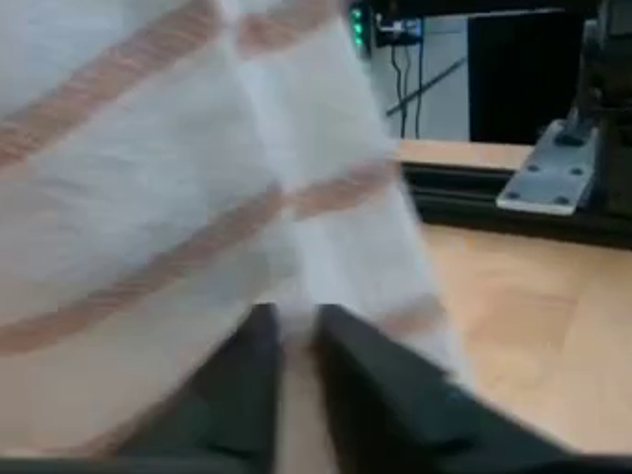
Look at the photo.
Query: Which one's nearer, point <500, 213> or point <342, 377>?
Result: point <342, 377>
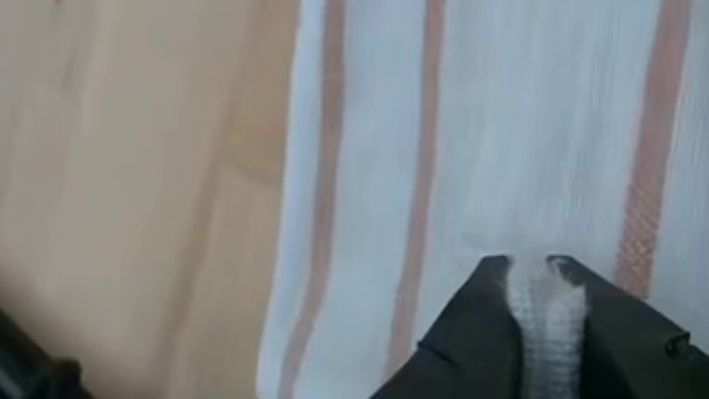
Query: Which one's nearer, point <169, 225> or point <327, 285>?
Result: point <327, 285>
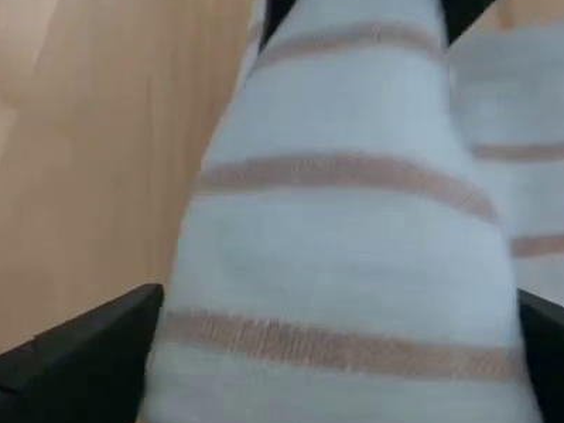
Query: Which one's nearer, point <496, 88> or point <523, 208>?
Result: point <523, 208>
